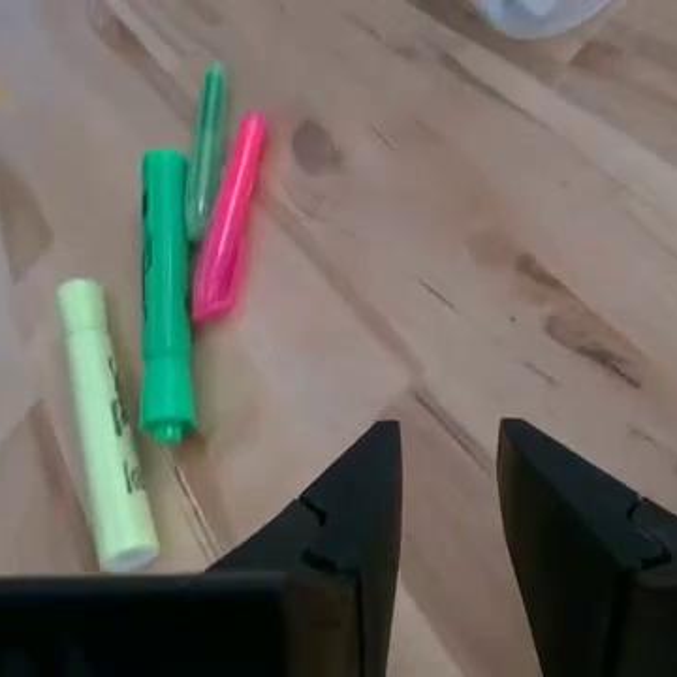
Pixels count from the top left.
What's the along-axis gap between the gripper tips and the pink marker at (220, 262)?
1. 25 centimetres 2. 6 centimetres 3. 12 centimetres
-> 3
Should you shift left or right to be lined up with the translucent green marker at (166, 414)?
1. left 2. right
-> 1
how much further does the gripper need to advance to be level with the translucent green marker at (166, 414)
1. 15 centimetres 2. 5 centimetres 3. 8 centimetres
-> 3
Which direction and how far sideways to align the fingertips with the light green marker at (125, 527)?
1. left by 10 centimetres 2. right by 10 centimetres
-> 1
how far up or down should you move the gripper, in its own frame, to line up on the green pen at (211, 106)?
1. up by 6 centimetres 2. down by 6 centimetres
-> 1
Camera view: the pink marker at (220, 262) left or right of the gripper?
1. left 2. right
-> 1
If the end effector travels 2.7 centimetres straight along where it's pointed, does it stop short of the light green marker at (125, 527)?
1. Yes 2. No
-> 1
